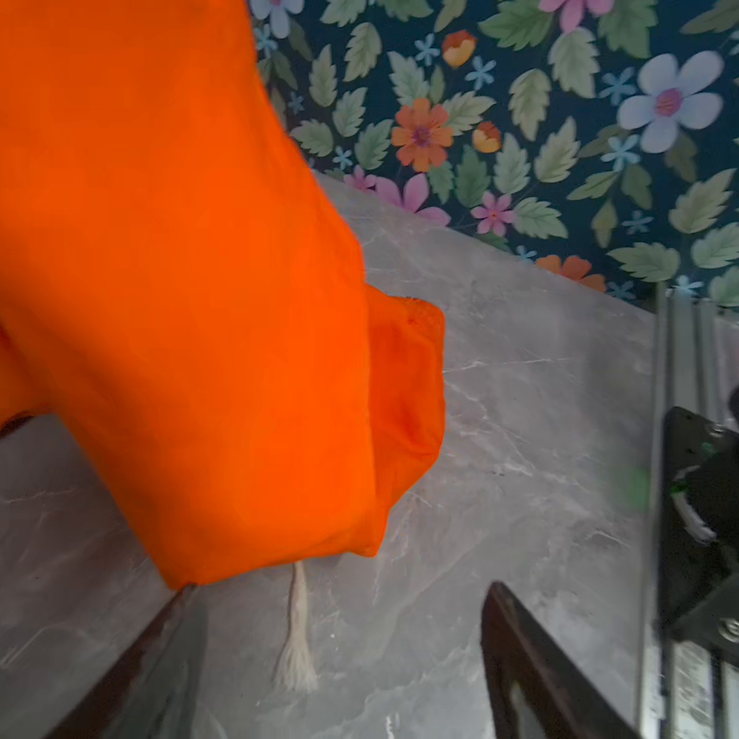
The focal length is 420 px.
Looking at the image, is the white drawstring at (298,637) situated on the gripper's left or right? left
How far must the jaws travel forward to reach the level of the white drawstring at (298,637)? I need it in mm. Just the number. 95
